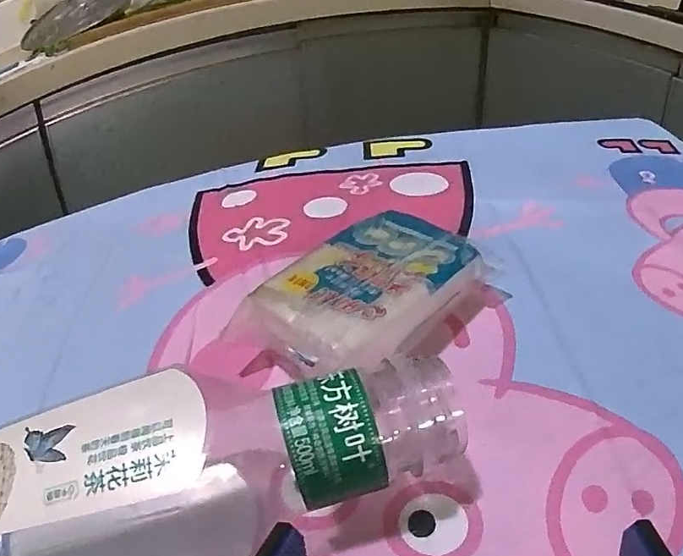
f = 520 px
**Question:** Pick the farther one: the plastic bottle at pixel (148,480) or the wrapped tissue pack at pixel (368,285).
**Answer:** The wrapped tissue pack is deeper.

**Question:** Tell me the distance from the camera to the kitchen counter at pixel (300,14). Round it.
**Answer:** 0.71 m or so.

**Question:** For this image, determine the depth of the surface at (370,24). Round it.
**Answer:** That's 0.79 m.

